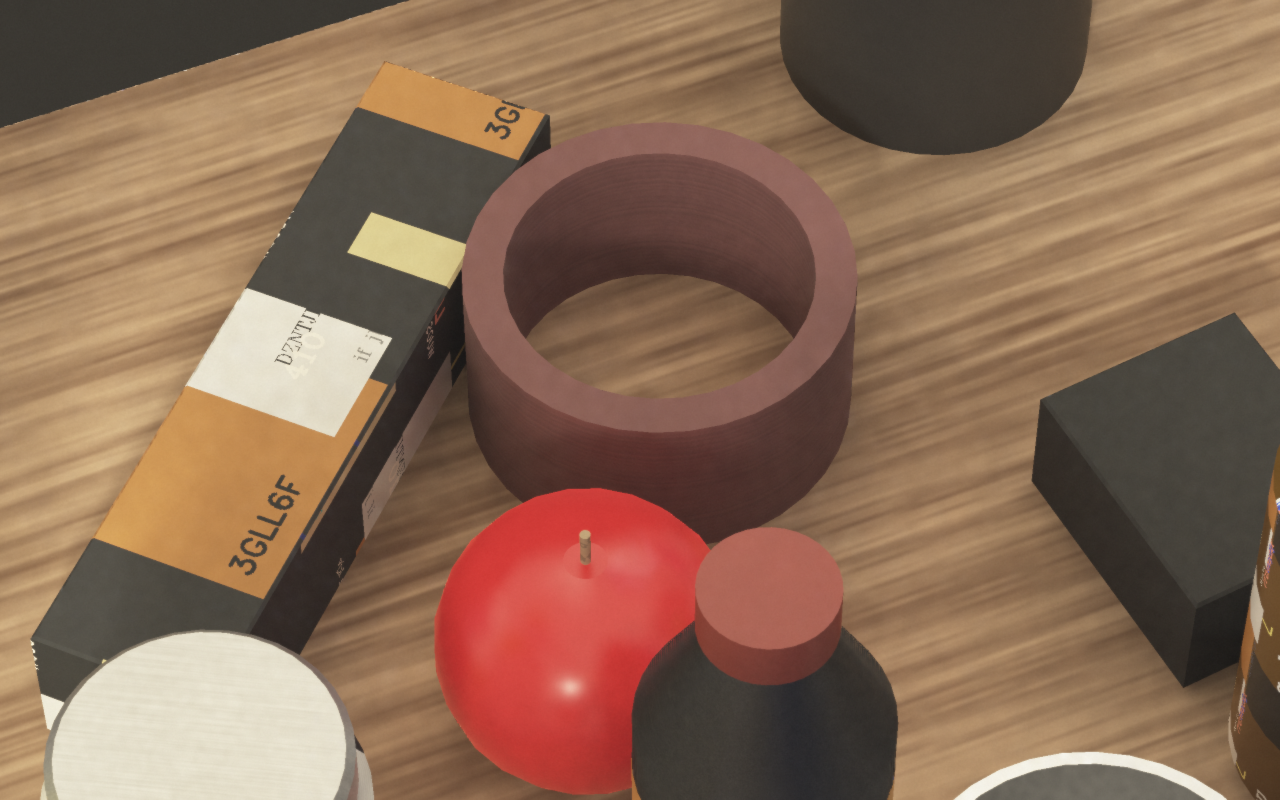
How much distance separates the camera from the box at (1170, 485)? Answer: Approximately 111.4cm
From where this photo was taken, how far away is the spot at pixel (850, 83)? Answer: Approximately 121.0cm
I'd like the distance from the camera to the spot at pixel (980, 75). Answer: Approximately 119.8cm
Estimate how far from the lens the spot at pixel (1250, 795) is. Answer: Approximately 110.3cm
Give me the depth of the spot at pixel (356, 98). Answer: Approximately 123.4cm
